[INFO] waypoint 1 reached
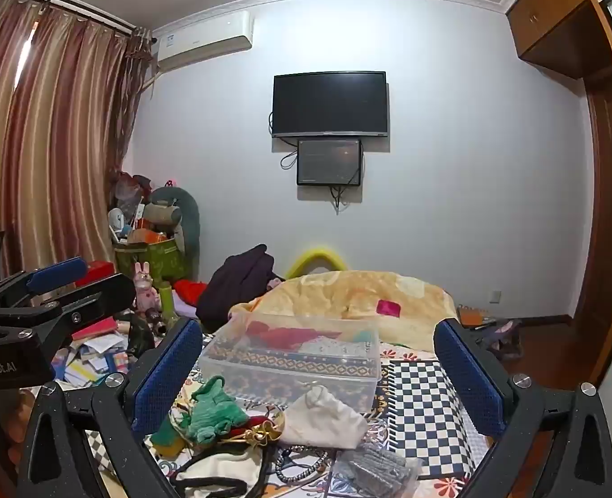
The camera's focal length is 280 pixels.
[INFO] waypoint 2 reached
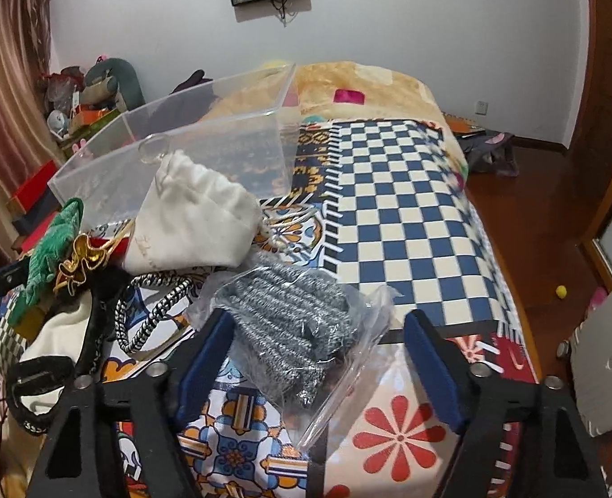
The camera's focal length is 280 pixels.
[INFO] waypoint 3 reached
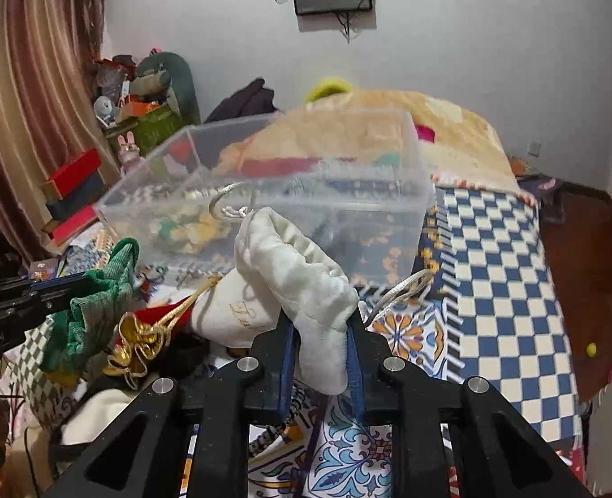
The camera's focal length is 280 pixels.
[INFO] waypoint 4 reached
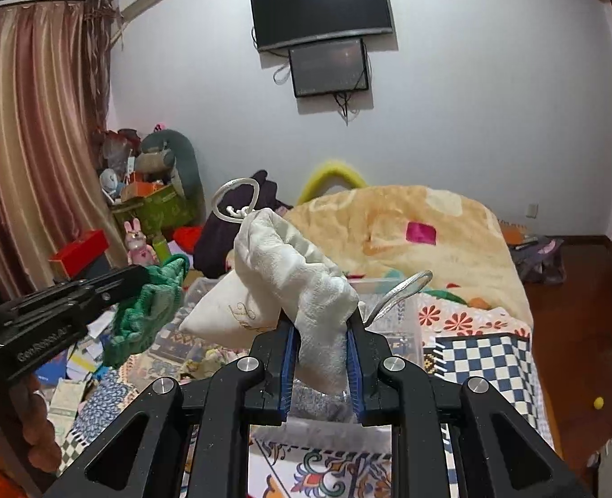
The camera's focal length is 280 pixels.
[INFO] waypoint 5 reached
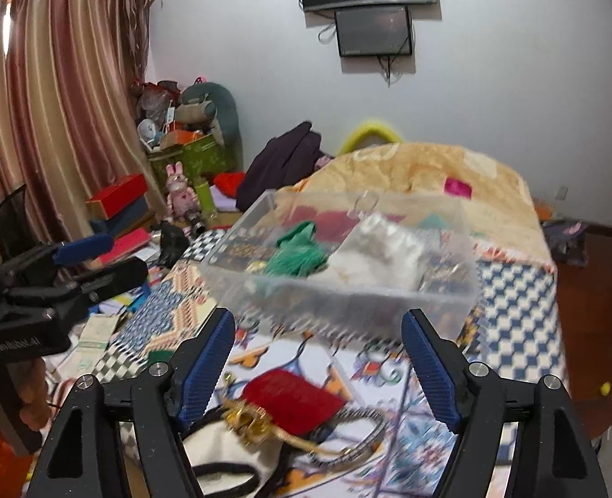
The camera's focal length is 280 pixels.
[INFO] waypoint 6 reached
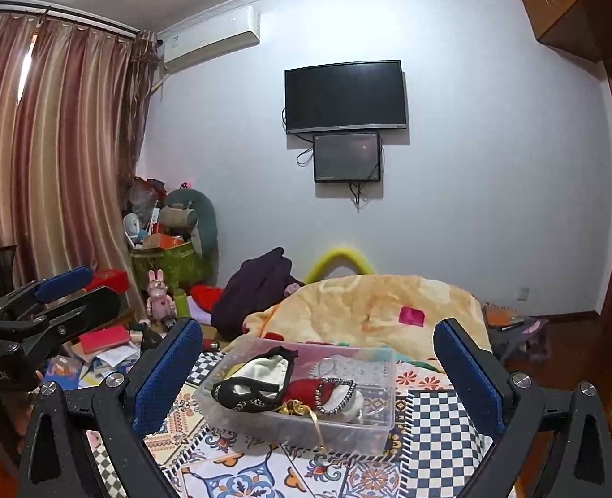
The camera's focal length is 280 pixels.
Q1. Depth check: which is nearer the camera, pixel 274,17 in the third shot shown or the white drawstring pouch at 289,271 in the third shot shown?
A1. The white drawstring pouch at 289,271 in the third shot shown.

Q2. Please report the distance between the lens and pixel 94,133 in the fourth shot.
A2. About 1.49 m.

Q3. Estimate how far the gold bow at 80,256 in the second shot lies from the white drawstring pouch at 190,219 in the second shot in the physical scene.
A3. About 0.08 m.

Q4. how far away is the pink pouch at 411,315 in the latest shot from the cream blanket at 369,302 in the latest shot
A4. About 0.15 m.

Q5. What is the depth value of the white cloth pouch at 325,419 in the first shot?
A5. About 0.29 m.

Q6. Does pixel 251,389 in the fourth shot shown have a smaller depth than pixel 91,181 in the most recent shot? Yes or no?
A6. Yes.

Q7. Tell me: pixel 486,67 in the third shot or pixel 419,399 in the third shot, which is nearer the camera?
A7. Pixel 419,399 in the third shot.

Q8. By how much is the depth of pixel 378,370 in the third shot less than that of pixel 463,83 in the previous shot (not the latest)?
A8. 1.04 m.

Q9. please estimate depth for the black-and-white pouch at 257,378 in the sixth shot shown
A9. About 0.35 m.

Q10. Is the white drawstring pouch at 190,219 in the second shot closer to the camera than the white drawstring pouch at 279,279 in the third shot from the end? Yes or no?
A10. No.

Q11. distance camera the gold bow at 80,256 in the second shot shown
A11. About 0.13 m.

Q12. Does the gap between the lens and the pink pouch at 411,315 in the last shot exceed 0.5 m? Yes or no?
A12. Yes.

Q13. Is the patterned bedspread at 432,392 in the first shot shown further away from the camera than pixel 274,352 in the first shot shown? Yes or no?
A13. No.

